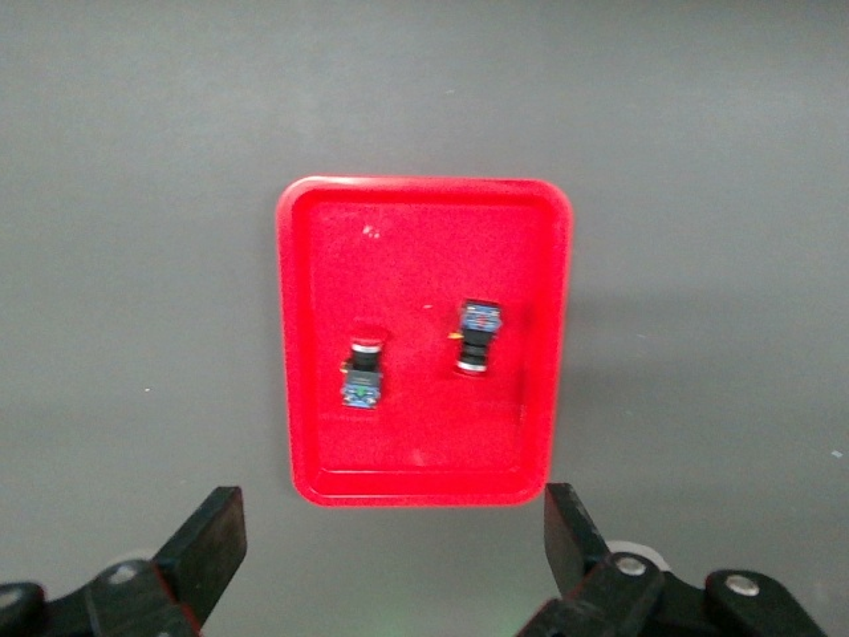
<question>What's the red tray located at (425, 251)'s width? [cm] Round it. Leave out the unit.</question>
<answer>27</answer>
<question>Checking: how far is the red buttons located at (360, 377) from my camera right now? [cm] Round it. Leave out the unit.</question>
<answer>51</answer>
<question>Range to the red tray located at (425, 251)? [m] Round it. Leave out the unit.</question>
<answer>0.50</answer>
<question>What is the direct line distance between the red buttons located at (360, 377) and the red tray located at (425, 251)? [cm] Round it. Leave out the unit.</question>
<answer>14</answer>
